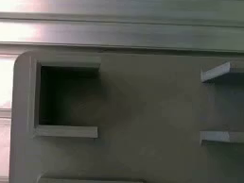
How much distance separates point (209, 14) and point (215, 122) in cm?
6.5

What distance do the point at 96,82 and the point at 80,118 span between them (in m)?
0.022

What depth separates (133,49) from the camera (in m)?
0.228

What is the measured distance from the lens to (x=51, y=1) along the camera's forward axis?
0.224 m

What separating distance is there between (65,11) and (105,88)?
0.174 feet

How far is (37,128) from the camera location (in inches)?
6.72

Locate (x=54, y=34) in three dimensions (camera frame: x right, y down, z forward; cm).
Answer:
(-4.0, -3.4, 22.2)

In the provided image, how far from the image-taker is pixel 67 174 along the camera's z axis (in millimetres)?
208

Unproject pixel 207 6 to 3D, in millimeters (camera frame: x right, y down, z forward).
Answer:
(50, -51, 235)

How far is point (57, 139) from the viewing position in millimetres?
209

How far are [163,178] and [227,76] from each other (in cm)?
6.6

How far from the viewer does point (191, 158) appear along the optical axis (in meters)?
0.218

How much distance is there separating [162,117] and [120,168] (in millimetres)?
37

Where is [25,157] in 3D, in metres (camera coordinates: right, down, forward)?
(-0.054, 0.038, 0.206)

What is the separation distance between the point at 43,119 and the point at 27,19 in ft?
0.229

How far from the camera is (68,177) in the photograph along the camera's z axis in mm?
208

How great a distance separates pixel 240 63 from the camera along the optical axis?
18.6cm

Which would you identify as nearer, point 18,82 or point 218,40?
point 18,82

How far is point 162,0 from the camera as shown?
23.2cm
